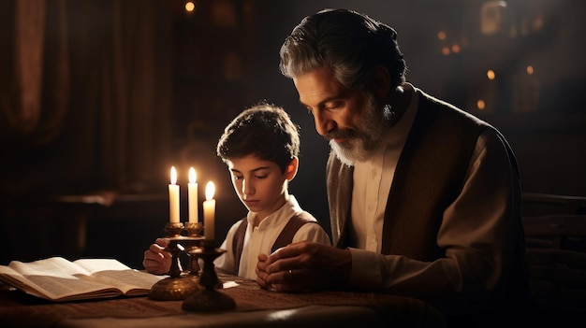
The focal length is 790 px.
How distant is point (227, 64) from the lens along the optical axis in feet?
24.2

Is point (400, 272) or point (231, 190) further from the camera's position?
point (231, 190)

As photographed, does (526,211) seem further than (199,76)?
No

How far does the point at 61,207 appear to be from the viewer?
20.4ft

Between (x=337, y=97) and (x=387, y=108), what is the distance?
0.26m

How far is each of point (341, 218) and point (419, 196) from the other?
0.42 m

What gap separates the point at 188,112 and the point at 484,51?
2660 mm

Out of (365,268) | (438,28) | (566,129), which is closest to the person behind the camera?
(365,268)

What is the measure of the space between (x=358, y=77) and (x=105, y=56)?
436cm

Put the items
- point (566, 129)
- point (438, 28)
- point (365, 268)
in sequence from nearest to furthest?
point (365, 268)
point (566, 129)
point (438, 28)

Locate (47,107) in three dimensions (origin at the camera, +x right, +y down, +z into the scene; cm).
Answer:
(-203, -47, 654)

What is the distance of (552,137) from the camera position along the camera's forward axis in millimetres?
6074

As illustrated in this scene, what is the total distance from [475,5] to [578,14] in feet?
3.48

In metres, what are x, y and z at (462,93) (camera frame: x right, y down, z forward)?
(1.45, -0.60, 6.73)

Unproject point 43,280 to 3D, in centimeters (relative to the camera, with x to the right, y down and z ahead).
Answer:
(-77, 36, 245)

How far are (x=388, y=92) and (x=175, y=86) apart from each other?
4373 millimetres

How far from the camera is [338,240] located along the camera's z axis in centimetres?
312

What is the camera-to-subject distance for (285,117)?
3.38 meters

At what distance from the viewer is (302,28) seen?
2.91 m

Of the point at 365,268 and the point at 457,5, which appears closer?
the point at 365,268

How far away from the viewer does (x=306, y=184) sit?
662 centimetres

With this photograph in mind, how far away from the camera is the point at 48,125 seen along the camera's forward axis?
257 inches

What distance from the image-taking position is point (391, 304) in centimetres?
225
